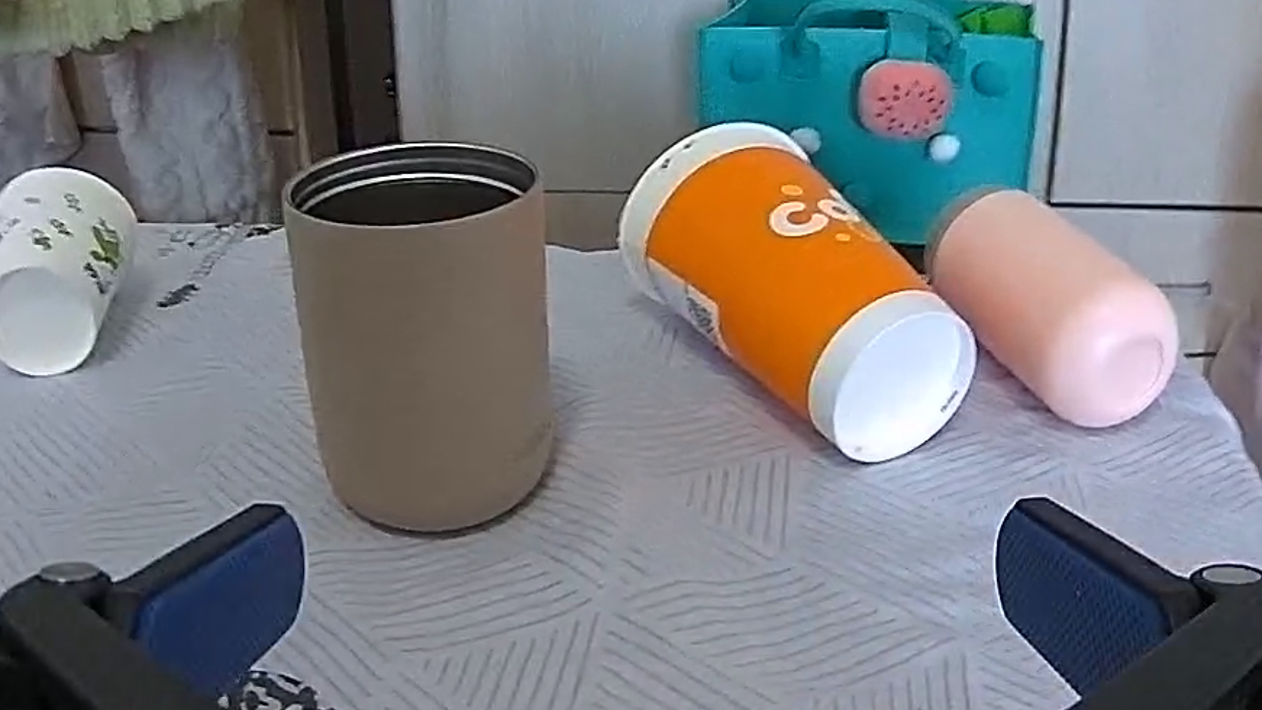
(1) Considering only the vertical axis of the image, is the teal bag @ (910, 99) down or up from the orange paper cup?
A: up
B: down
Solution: A: up
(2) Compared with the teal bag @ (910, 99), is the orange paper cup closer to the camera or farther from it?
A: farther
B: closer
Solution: B: closer
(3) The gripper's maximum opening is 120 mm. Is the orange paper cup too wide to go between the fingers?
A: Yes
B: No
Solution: B: No
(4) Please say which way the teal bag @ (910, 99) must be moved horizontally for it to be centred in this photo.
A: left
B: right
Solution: A: left
